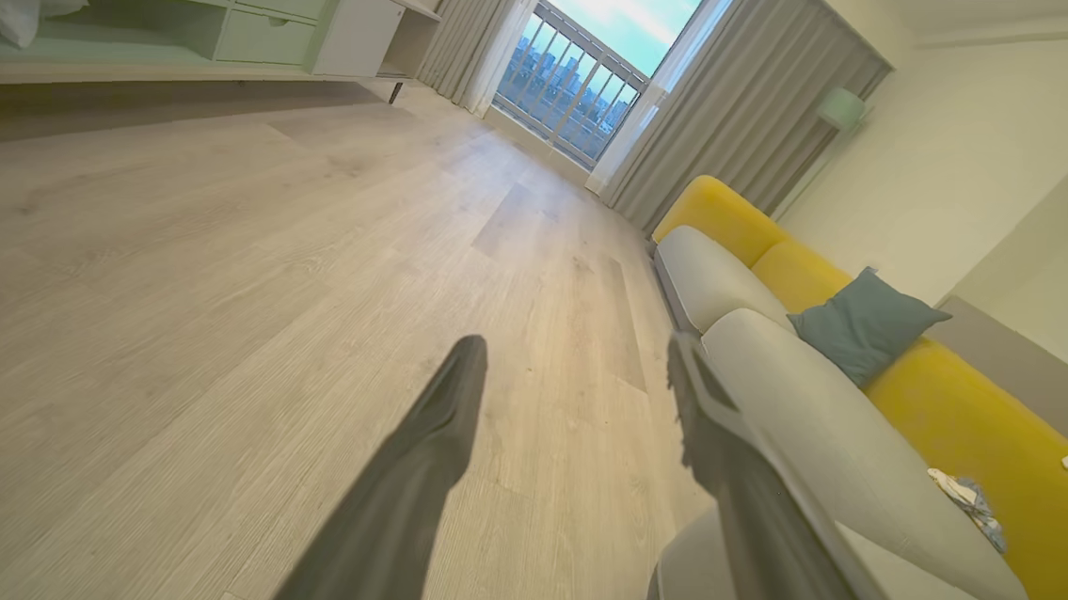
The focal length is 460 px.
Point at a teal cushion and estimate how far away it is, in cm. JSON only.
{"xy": [863, 322], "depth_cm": 183.1}
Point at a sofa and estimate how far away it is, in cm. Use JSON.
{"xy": [943, 418], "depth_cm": 146.1}
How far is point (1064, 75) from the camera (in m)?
2.123
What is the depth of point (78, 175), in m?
0.810
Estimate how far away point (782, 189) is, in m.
3.797
